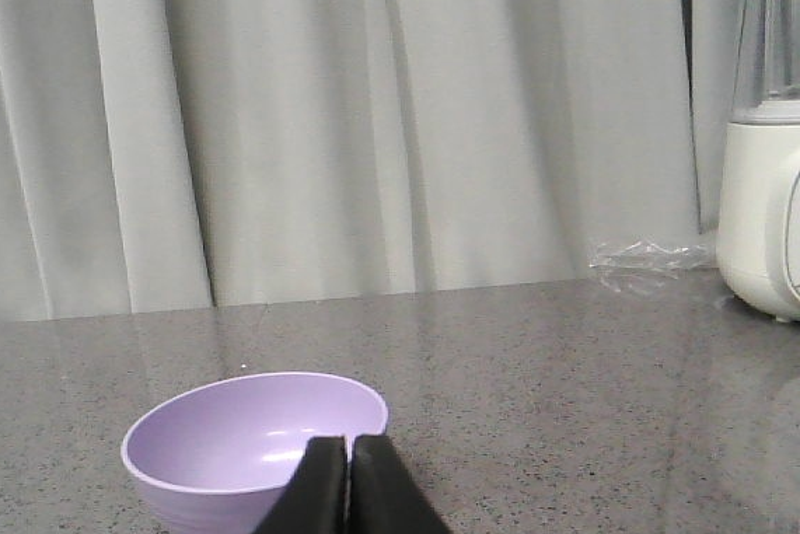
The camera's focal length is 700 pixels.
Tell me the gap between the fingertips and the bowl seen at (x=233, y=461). about 28.6 centimetres
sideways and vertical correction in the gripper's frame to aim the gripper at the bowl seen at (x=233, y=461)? 6.3 centimetres to the left / 14.7 centimetres down
